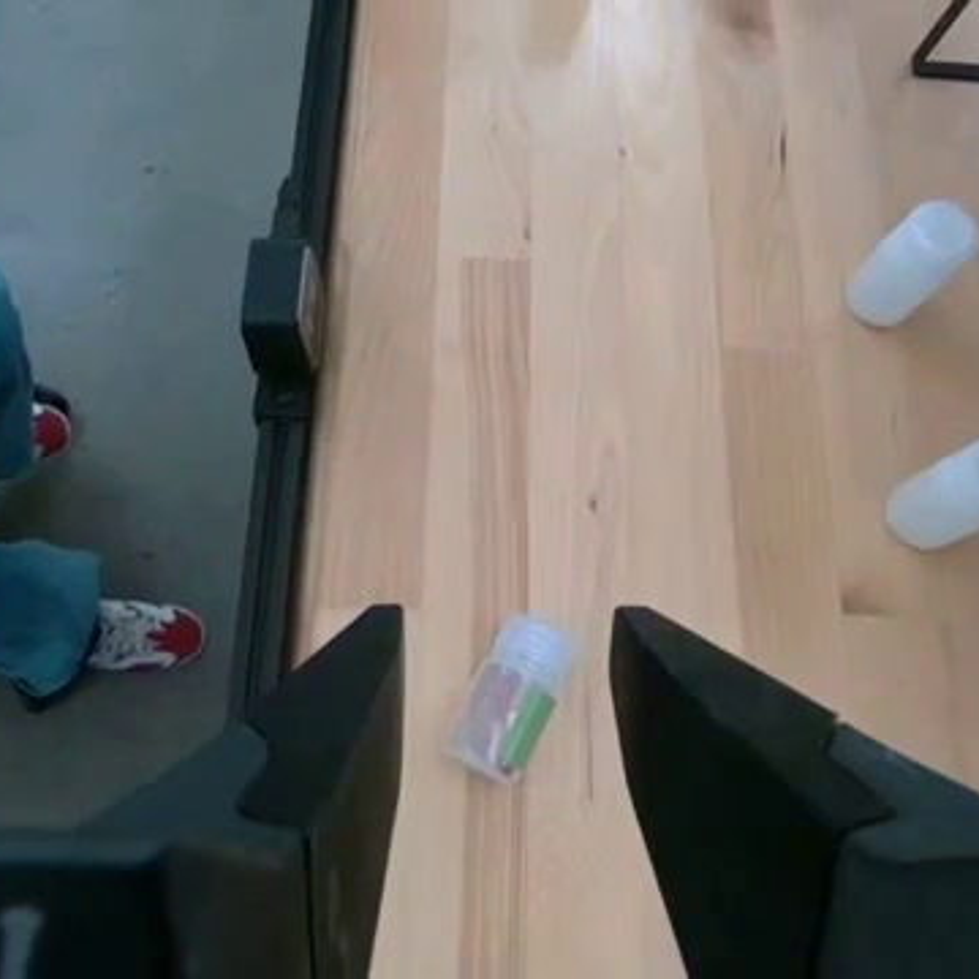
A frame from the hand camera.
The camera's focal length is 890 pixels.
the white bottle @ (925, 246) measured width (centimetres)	3
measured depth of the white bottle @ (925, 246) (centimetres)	39
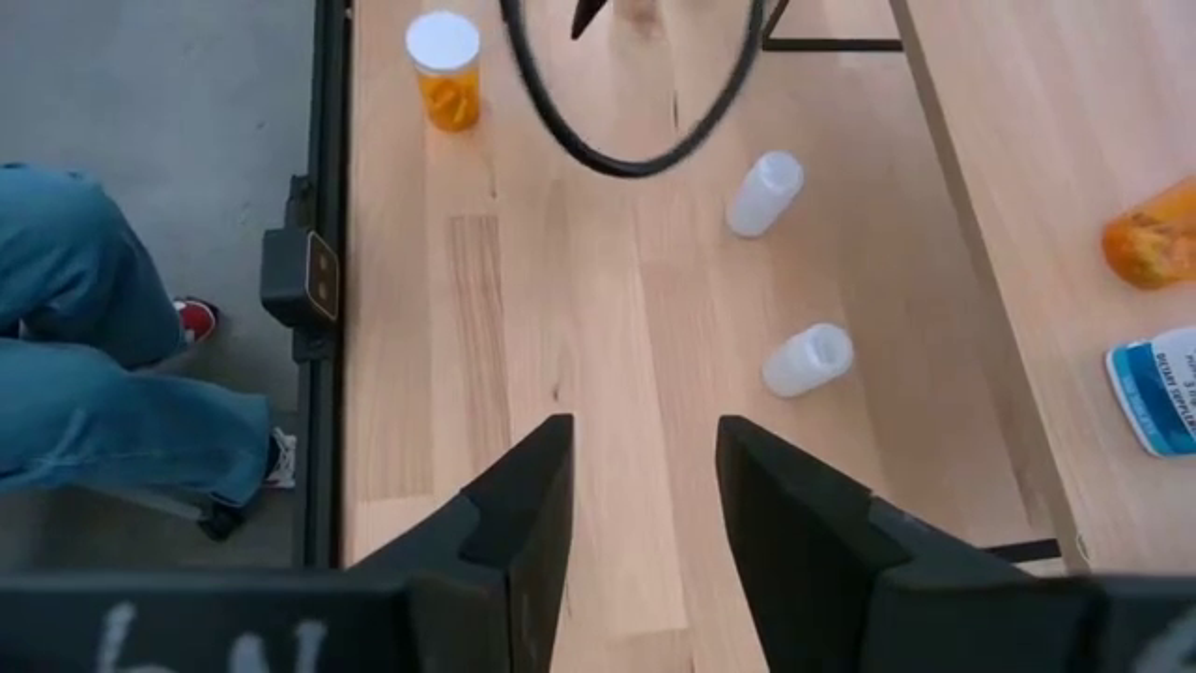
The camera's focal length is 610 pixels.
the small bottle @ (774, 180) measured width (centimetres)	3
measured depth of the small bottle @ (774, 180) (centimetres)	38
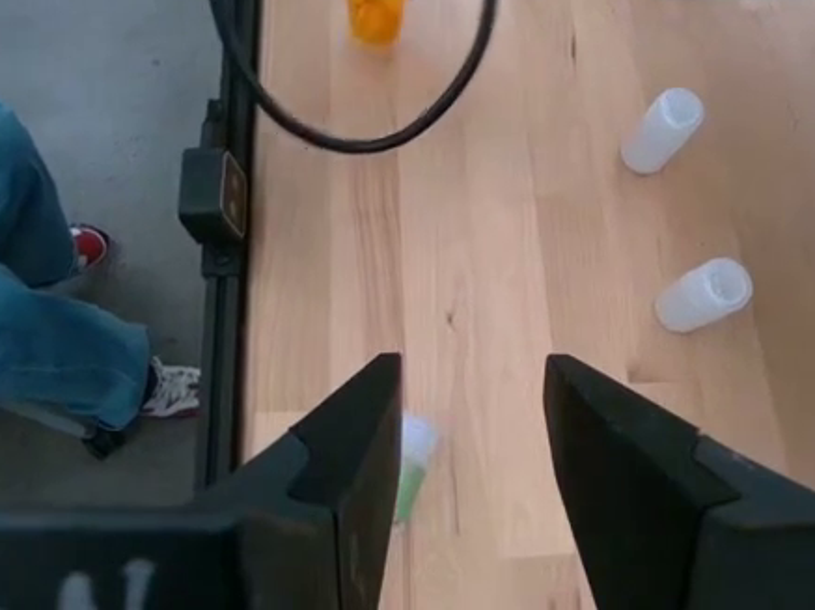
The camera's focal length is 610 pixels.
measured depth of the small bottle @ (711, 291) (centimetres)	35
